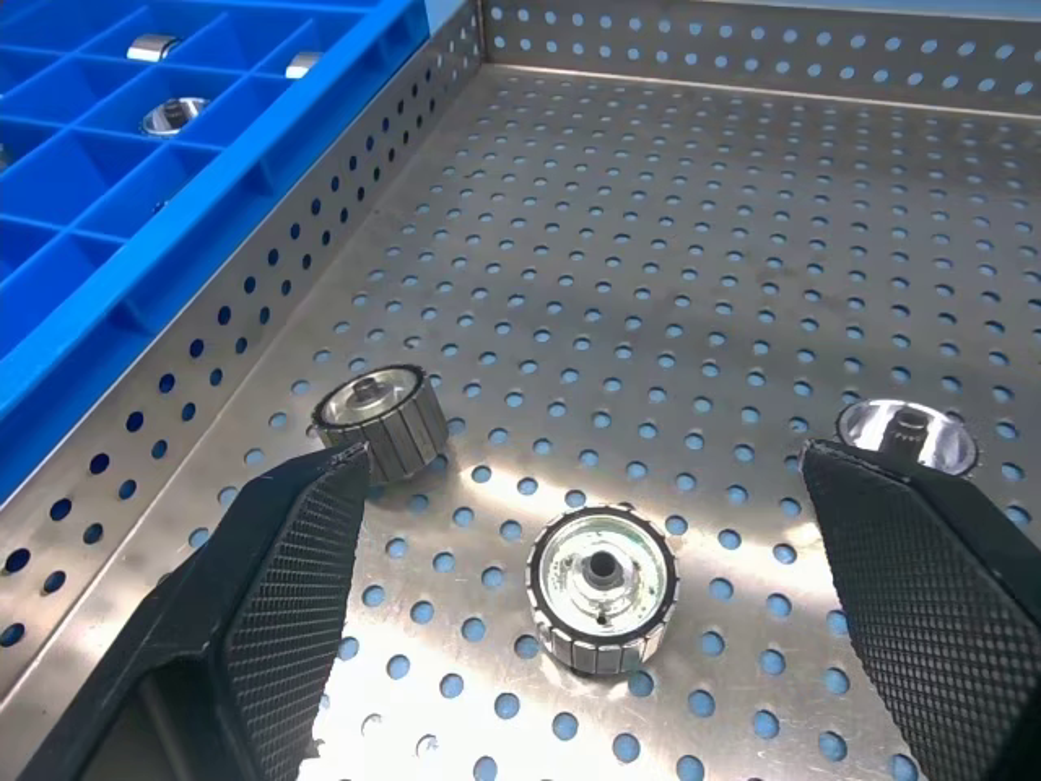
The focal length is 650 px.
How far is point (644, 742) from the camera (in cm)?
17.2
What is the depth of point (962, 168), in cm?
32.2
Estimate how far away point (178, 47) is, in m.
0.352
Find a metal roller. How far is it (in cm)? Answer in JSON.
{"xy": [387, 407], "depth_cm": 21.1}
